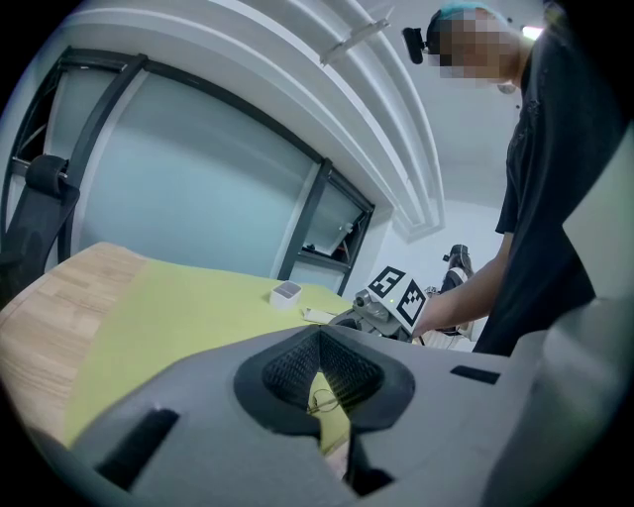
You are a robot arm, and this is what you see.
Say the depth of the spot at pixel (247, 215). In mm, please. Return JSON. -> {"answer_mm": 1023}
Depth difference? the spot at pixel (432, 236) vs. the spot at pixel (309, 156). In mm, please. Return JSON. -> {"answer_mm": 858}
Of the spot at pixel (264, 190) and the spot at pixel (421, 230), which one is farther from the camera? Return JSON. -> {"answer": "spot at pixel (421, 230)"}
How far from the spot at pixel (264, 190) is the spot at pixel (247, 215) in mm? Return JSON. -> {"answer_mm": 231}
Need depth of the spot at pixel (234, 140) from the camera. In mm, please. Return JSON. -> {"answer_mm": 798}
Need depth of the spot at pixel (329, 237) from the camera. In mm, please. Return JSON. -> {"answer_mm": 1806}
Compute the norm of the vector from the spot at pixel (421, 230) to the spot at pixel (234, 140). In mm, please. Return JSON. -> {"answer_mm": 2681}
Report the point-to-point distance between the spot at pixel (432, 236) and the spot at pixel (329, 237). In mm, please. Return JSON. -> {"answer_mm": 1689}
